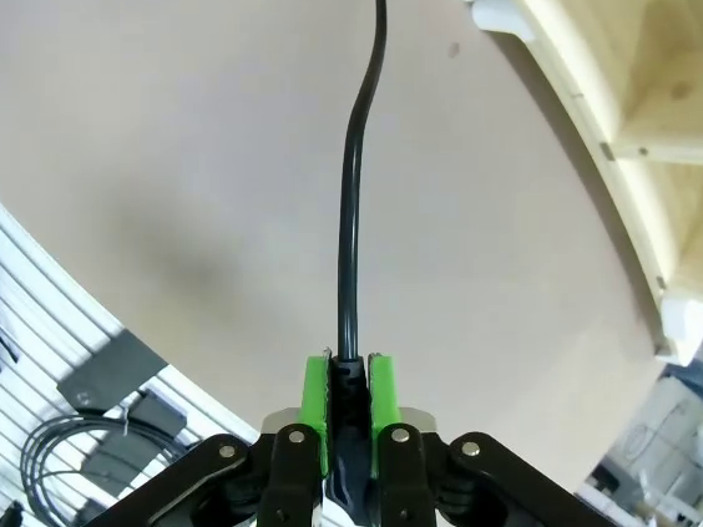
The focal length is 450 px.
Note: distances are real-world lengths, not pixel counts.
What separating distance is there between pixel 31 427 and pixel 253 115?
17.26 inches

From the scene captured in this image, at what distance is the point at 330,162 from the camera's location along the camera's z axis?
345 millimetres

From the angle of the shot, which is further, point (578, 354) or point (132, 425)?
point (578, 354)

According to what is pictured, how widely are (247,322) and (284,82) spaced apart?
0.186 meters

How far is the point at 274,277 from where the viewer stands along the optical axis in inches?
13.61

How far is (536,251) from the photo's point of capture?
435mm

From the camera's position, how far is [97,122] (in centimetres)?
27.8

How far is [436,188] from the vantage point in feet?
1.252

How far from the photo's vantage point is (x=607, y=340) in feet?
1.673

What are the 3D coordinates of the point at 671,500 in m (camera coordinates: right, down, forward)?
(2.031, 1.490, 2.060)

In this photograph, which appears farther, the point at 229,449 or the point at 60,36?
the point at 60,36

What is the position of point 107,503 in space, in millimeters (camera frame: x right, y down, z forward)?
(-301, 301, 450)

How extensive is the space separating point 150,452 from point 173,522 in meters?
0.458

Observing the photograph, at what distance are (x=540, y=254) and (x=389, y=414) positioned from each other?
1.236 ft

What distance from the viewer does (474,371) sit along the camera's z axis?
17.09 inches

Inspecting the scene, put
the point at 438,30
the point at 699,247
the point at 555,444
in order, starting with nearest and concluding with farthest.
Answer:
the point at 438,30
the point at 699,247
the point at 555,444

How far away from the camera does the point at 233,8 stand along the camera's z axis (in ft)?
0.967
